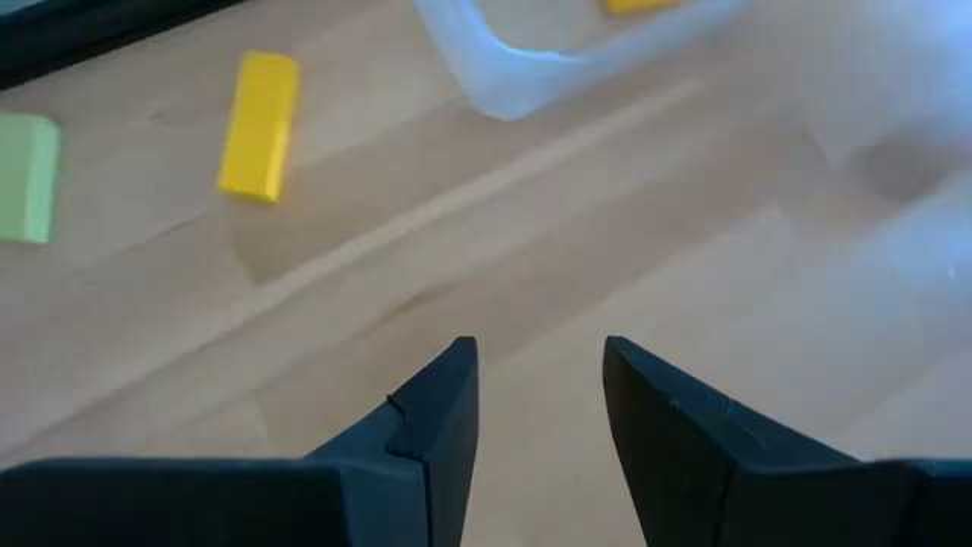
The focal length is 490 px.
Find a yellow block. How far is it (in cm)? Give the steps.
Location: (251, 177)
Edges: (248, 196), (274, 54)
Size in the image = sqrt((274 - 248)**2 + (196 - 54)**2) = 144 px
Actual size ~ 7.5 cm
Distance = focal length * actual size / size in the image = 490 * 7.5 / 144 = 25.5 cm
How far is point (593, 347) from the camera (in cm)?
27.3
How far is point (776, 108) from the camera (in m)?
0.312
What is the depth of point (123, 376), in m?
0.234
